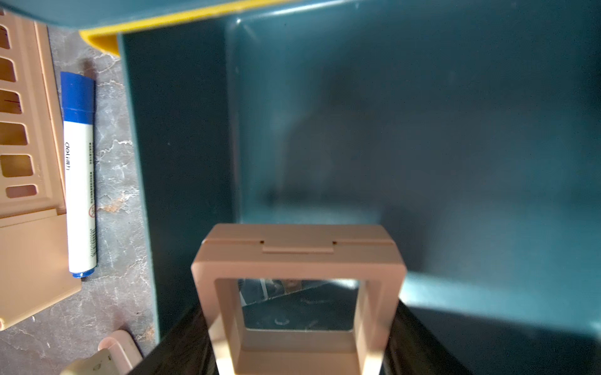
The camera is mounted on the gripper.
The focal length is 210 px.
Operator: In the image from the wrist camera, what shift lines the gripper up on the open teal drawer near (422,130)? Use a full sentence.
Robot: The sideways and vertical offset from the gripper's axis to the open teal drawer near (422,130) is 2.3 in right and 2.5 in up.
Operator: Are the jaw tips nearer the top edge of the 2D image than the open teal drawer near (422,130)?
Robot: No.
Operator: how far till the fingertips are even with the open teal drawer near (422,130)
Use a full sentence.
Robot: The forward distance from the fingertips along the tool axis to the open teal drawer near (422,130) is 1.5 in.
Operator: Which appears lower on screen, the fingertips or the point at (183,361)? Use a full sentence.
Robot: The point at (183,361) is lower in the picture.
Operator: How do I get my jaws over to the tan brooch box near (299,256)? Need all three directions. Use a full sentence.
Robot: Measured from the fingertips in the gripper frame, the tan brooch box near (299,256) lies 0.0 in right, 1.6 in up and 0.5 in back.
